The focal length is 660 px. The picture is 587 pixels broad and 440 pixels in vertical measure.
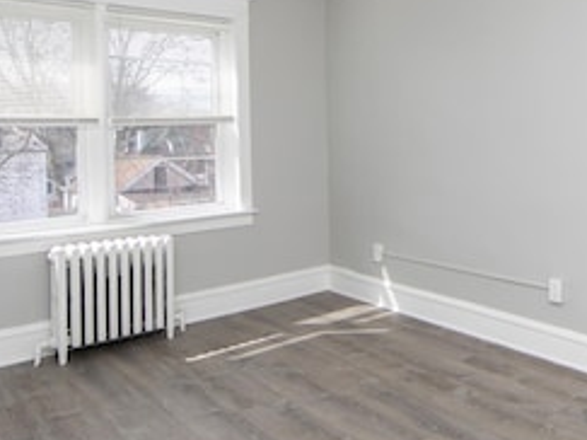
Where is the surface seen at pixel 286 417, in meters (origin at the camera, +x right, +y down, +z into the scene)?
(0.02, 0.85, 3.18)

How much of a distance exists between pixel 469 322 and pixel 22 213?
8.72 ft

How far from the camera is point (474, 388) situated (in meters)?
3.27

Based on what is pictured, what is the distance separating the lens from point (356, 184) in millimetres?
4945

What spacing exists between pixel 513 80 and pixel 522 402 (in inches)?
67.2

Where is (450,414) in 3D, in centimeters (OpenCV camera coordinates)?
(73, 86, 302)

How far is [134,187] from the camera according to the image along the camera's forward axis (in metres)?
4.59

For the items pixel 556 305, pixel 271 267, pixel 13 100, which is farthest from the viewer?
pixel 271 267

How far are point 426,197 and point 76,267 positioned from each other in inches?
80.9

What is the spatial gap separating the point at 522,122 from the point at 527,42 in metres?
0.45

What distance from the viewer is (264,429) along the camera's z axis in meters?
3.09

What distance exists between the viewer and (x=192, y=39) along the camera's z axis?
4.65 meters

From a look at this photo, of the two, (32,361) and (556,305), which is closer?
(556,305)

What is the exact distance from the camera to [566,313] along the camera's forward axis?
3401 millimetres

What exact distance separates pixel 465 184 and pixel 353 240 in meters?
1.24

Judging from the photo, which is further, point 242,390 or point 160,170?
point 160,170

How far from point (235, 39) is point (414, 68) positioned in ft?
4.17

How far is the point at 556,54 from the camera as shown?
3.24m

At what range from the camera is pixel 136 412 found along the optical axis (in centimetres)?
341

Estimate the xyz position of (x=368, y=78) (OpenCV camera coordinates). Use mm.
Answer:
(557, -1018, 4693)

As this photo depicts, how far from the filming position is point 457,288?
4130 mm

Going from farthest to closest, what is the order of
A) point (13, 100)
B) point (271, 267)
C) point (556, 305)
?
point (271, 267) → point (13, 100) → point (556, 305)
